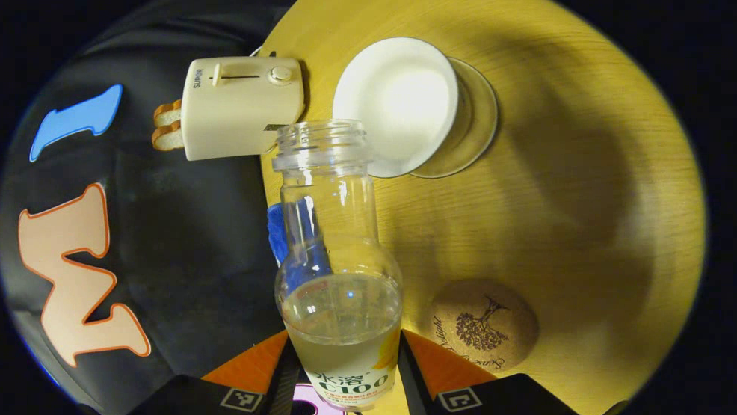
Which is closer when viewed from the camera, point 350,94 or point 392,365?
point 392,365

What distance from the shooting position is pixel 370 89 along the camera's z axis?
0.441 ft

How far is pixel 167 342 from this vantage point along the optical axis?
249mm

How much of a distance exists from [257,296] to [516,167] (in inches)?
18.27

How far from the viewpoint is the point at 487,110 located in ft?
0.373

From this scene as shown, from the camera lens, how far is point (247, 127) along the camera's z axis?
255mm

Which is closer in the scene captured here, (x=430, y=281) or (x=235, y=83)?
(x=430, y=281)

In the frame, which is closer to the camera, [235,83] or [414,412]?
[414,412]

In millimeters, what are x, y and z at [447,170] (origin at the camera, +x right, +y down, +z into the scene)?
(49, -27, 143)

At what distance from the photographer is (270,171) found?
41.6 cm

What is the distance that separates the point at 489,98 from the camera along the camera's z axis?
4.40 inches

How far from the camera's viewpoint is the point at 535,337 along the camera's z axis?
0.328 feet

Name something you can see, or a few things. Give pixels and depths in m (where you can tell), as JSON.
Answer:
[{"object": "teacup", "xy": [404, 105], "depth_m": 0.133}, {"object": "water bottle", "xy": [340, 277]}, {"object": "coaster", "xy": [483, 325], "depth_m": 0.131}]

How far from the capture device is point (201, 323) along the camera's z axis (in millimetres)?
308

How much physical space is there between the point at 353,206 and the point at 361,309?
45mm

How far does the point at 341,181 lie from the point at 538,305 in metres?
0.132

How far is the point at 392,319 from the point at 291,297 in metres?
0.045

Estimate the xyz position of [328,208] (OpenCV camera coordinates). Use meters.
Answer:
(-0.014, 0.000, 0.084)
